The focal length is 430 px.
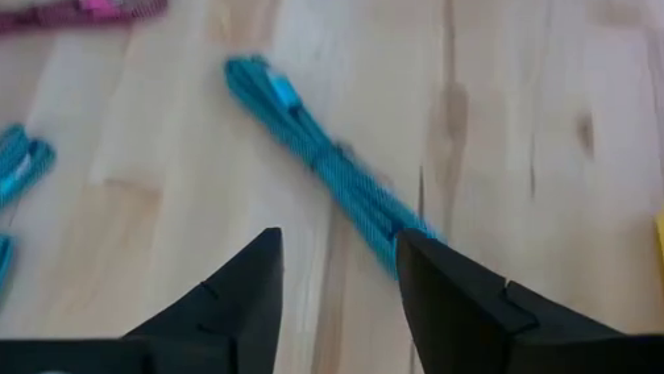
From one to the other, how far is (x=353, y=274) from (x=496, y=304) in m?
0.139

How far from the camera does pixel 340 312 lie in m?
0.202

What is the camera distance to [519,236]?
0.697 ft

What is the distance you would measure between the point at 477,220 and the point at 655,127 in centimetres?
10.8

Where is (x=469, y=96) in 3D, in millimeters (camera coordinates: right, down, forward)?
(74, -49, 235)

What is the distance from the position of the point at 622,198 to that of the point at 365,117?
0.437 ft

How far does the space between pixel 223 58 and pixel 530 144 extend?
174 mm

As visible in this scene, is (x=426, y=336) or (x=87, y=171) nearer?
(x=426, y=336)

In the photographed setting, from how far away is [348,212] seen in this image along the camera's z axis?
8.29 inches

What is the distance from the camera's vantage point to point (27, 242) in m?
0.212

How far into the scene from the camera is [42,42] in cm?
24.8

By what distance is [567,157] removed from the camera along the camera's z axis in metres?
0.224

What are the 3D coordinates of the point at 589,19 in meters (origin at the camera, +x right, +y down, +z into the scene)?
(0.147, -0.096, 0.249)

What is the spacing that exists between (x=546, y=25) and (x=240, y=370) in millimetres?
259

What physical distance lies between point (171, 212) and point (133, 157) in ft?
0.129

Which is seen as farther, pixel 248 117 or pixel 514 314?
pixel 248 117

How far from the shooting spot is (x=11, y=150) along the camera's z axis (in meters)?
0.215

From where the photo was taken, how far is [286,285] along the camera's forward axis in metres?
0.206

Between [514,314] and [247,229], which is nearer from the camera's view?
[514,314]

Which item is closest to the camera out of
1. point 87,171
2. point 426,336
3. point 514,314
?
point 514,314

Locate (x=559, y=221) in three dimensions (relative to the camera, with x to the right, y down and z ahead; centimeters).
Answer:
(11.1, 1.7, 21.4)

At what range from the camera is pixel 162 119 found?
232 millimetres

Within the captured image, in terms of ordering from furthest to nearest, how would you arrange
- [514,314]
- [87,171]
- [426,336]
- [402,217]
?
[87,171]
[402,217]
[426,336]
[514,314]
